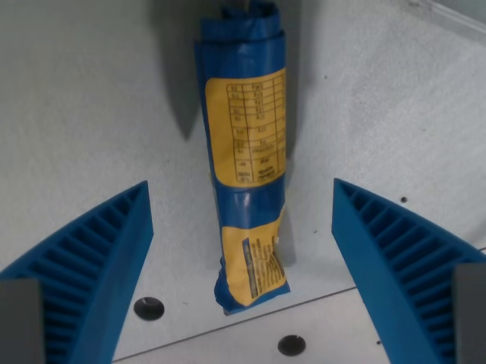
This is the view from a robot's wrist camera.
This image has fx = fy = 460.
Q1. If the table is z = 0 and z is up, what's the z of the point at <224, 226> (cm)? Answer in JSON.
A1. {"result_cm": 2.7}

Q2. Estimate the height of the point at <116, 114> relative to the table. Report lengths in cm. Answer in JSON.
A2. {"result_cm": 0.0}

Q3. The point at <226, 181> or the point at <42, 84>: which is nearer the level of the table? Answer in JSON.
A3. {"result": "point at <42, 84>"}

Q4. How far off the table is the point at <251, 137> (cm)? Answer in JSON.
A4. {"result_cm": 3.3}

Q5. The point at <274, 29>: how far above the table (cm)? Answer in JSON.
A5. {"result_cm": 2.8}

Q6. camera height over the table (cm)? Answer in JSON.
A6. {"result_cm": 21.3}

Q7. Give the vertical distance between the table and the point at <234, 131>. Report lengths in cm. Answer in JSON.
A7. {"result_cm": 3.0}

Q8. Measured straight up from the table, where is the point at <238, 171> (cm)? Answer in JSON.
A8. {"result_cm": 3.2}

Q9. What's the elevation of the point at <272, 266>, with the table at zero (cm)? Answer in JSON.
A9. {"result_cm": 2.8}

